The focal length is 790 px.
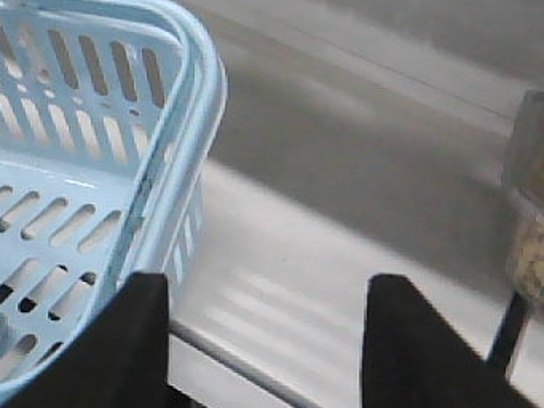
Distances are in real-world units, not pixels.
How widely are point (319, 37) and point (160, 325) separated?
0.62 m

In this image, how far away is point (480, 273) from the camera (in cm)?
52.4

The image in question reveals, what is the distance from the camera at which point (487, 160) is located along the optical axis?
24.80 inches

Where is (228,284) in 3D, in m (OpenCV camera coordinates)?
(-0.025, 0.047, 0.473)

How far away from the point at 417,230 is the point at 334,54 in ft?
0.74

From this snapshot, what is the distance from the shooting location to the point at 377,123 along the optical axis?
2.119ft

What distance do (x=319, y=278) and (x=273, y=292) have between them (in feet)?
0.11

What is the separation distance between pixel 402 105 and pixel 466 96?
54mm

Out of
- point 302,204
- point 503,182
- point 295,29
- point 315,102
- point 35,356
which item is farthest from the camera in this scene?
point 295,29

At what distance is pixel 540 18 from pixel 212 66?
1.181 feet

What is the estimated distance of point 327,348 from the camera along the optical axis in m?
0.45

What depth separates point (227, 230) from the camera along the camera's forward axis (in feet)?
1.68

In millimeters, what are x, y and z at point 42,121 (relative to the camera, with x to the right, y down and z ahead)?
(-138, -50, 475)

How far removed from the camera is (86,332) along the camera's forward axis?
98mm

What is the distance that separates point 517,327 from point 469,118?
230mm

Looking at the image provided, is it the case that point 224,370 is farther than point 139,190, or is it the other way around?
point 224,370

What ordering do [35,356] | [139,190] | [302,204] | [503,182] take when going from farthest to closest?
1. [302,204]
2. [503,182]
3. [35,356]
4. [139,190]

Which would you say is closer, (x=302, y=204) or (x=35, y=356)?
(x=35, y=356)

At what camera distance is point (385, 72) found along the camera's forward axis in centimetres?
68.7

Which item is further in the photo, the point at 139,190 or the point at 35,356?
the point at 35,356

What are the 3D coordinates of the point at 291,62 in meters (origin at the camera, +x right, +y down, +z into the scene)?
(0.017, -0.126, 0.698)

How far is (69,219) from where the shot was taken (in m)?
0.49

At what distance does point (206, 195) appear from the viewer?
53.6 centimetres
